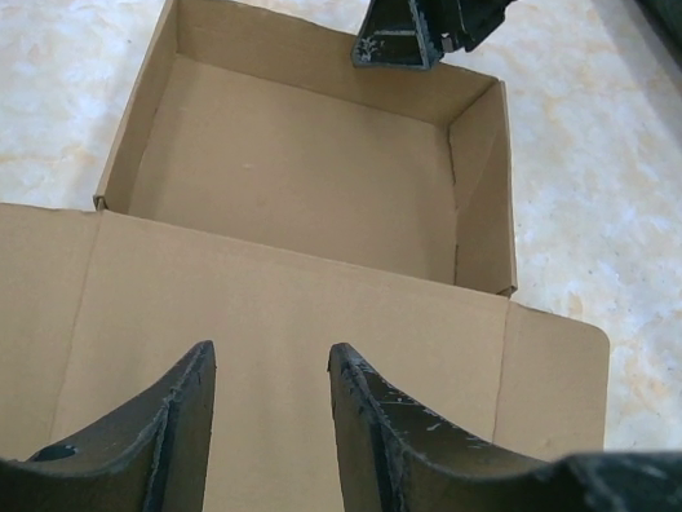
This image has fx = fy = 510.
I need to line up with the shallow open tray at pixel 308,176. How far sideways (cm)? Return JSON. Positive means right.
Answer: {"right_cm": 2.2}
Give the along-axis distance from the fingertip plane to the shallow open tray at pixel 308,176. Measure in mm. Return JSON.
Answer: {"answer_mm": 241}
